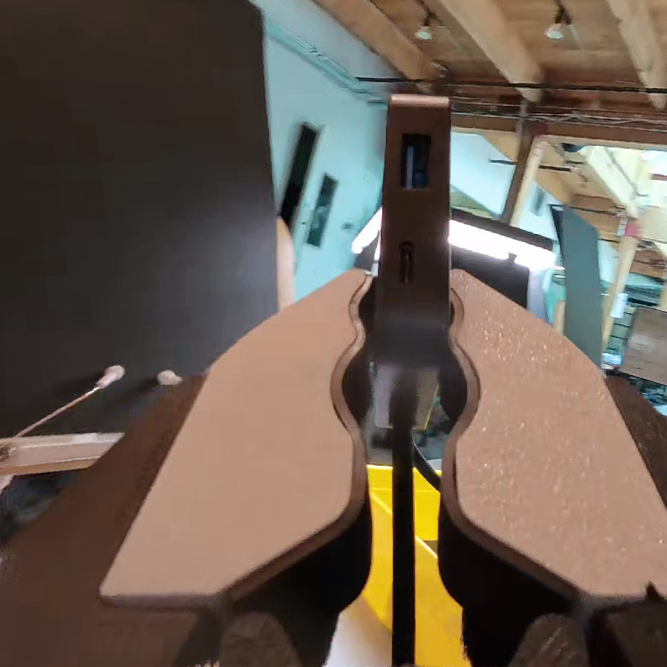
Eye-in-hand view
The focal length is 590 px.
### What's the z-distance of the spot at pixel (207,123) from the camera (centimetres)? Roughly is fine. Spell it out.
fifty-five centimetres

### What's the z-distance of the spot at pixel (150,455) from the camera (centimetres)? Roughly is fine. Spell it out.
eight centimetres

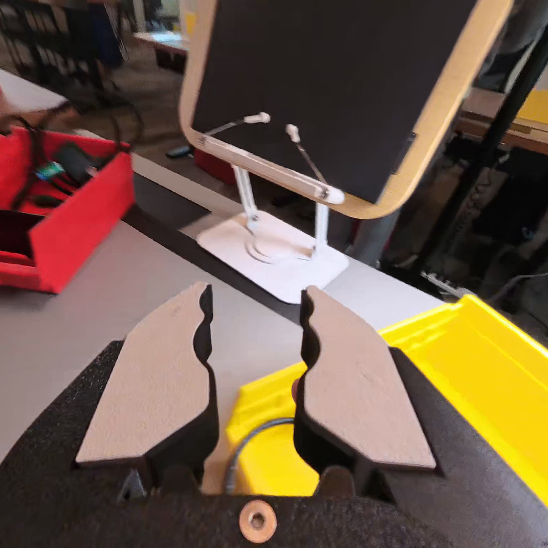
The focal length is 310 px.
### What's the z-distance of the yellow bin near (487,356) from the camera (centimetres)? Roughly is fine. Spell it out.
thirty-three centimetres

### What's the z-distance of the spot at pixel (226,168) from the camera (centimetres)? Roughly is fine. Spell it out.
two hundred nineteen centimetres

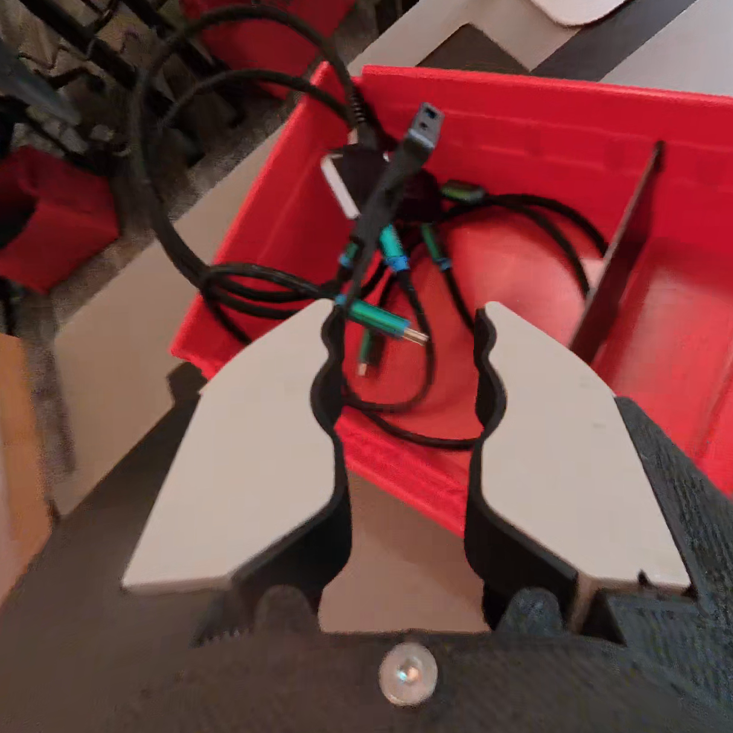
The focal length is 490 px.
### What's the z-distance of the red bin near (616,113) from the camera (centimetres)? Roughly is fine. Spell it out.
twenty-two centimetres

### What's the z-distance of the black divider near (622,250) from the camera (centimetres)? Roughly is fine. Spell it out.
twenty-three centimetres

